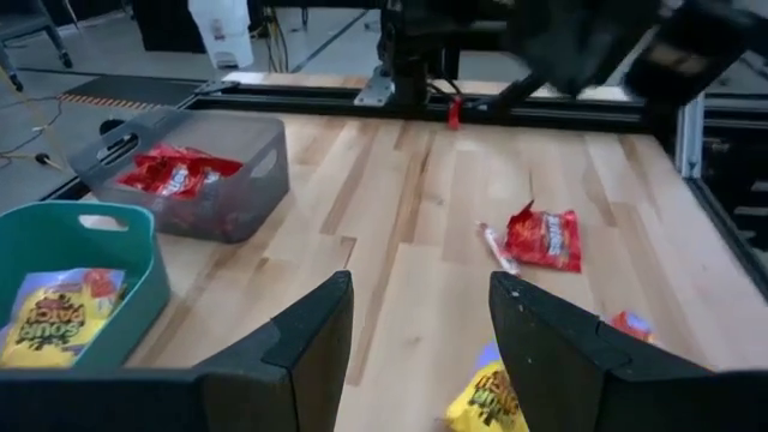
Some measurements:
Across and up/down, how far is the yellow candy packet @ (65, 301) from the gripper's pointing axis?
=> Left 10 inches / down 4 inches
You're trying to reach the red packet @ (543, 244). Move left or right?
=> Right
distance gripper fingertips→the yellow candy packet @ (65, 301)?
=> Approximately 13 inches
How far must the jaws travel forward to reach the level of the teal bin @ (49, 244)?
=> Approximately 9 inches
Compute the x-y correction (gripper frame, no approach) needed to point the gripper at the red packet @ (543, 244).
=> Right 5 inches / down 4 inches
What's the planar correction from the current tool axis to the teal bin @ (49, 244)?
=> Left 12 inches / down 3 inches
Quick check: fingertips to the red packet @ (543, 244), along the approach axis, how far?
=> Approximately 10 inches
